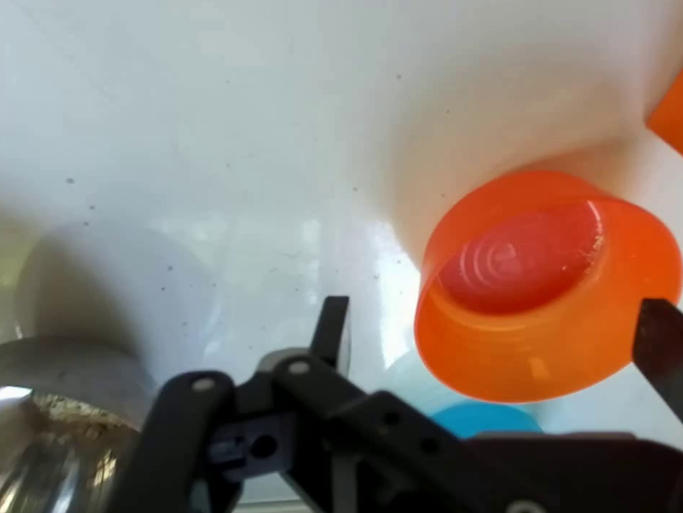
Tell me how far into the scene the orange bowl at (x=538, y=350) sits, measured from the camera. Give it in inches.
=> 10.6
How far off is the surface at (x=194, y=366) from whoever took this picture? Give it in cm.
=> 30.8
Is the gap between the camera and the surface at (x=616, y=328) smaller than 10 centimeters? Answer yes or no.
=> No
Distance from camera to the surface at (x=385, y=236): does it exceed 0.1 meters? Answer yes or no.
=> Yes
